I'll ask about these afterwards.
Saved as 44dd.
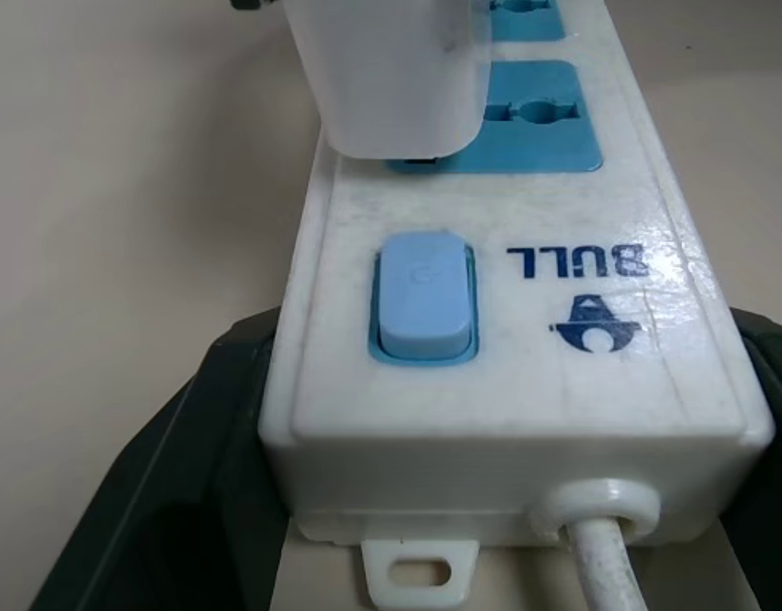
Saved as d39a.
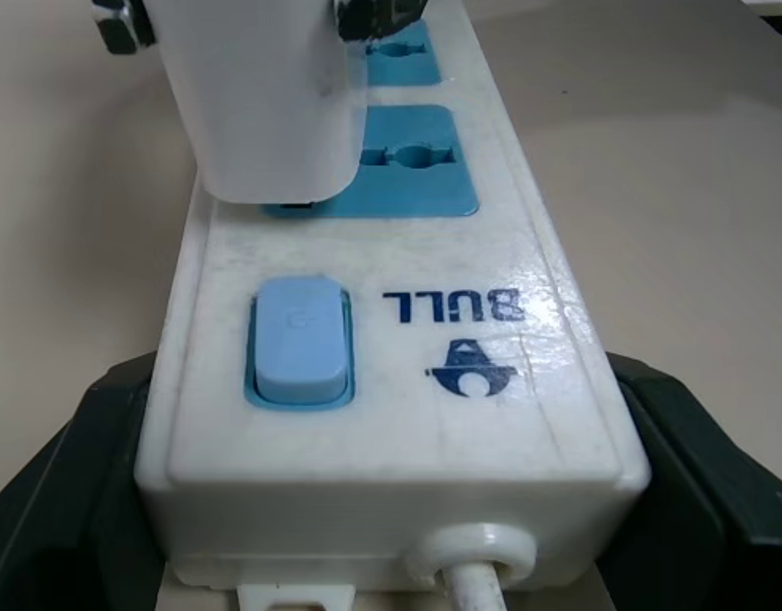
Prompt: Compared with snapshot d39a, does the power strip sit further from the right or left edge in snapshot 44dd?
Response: Left

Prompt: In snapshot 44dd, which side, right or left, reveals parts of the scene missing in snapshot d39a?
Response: Left

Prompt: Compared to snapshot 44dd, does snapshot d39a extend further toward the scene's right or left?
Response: Right

